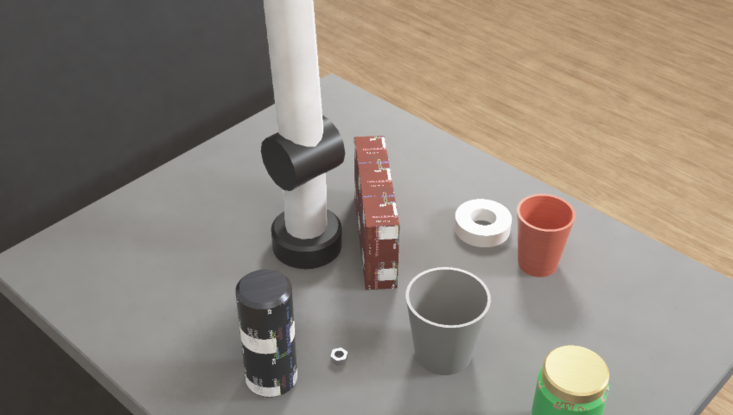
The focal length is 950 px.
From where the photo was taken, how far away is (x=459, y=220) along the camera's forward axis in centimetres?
113.8

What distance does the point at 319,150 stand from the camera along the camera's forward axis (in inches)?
39.88

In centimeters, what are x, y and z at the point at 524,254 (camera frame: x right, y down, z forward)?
(17.9, 5.4, 107.7)

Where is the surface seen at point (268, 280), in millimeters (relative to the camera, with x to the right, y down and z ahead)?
(-92, 69, 892)

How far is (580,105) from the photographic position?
2.558 m

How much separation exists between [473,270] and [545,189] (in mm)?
184

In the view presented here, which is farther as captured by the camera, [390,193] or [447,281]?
[390,193]

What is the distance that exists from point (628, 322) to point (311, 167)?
15.18 inches

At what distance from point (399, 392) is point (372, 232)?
172 mm

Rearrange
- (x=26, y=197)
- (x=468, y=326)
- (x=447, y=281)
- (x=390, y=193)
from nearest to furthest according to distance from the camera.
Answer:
1. (x=468, y=326)
2. (x=447, y=281)
3. (x=390, y=193)
4. (x=26, y=197)

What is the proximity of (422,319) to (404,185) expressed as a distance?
1.077ft

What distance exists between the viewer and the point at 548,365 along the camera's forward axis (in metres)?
0.859

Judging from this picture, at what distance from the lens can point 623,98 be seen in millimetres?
2585

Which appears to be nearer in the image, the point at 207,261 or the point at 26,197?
the point at 207,261

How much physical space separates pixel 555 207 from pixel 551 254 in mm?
58

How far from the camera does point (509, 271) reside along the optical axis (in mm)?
1098

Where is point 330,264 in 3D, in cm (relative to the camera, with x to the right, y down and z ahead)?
(-4.2, 6.7, 110.4)

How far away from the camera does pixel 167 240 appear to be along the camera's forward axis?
1135 mm

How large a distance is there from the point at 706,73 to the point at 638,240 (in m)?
1.726

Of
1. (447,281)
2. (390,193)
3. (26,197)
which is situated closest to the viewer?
(447,281)

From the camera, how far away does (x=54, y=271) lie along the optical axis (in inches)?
43.01

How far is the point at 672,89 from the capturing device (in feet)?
8.596

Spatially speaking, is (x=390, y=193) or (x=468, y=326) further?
(x=390, y=193)
